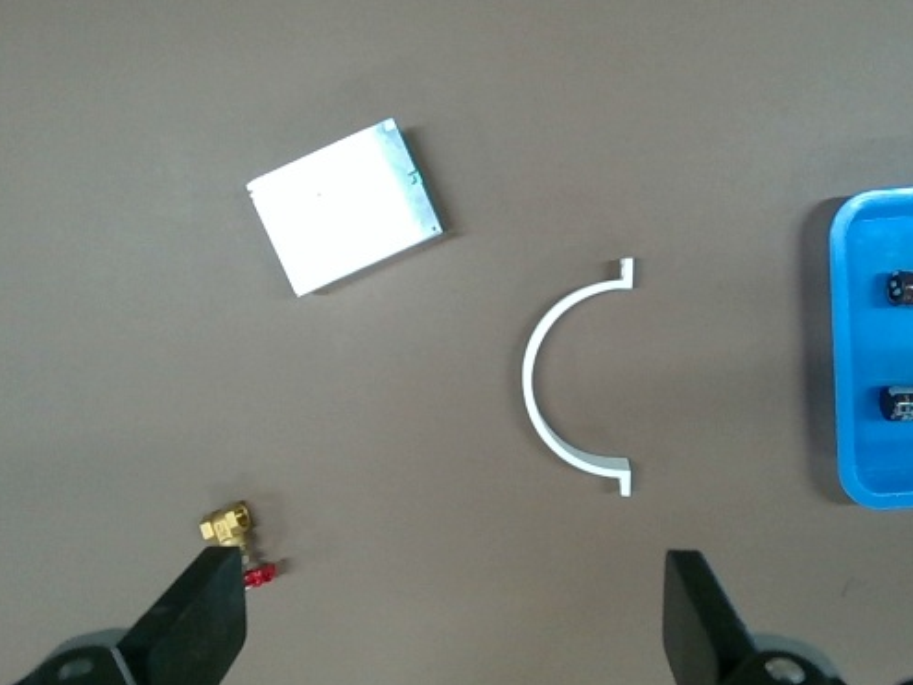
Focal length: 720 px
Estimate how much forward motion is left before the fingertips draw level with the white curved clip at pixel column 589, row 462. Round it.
17 in

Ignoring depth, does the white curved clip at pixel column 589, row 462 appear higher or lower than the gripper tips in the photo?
higher

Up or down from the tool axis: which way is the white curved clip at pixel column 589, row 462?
down

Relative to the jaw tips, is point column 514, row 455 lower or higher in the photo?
higher

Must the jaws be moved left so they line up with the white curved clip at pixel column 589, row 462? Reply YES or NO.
NO

